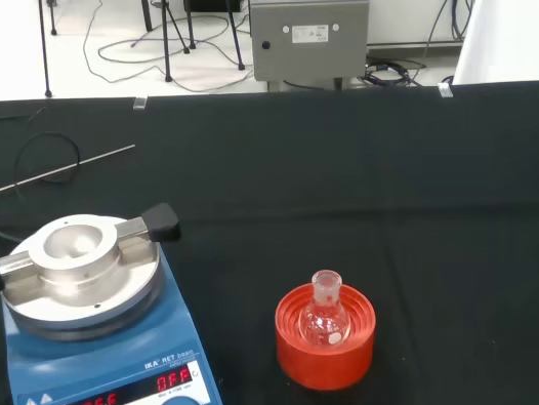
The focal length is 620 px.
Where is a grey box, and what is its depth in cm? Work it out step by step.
Pixel: (307, 35)
Edge pixels: (252, 40), (366, 40)
Span in pixels = 366 − 252 = 114 px
Physical span ≈ 41.6 cm
Depth = focal length × physical span ÷ span in pixels = 620 × 41.6 ÷ 114 = 226.2 cm
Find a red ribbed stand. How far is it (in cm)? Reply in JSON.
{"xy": [325, 350], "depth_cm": 56.6}
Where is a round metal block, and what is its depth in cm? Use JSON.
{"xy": [81, 270], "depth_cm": 54.8}
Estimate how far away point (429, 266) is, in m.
0.71
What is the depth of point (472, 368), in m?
0.60
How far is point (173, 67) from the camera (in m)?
2.80
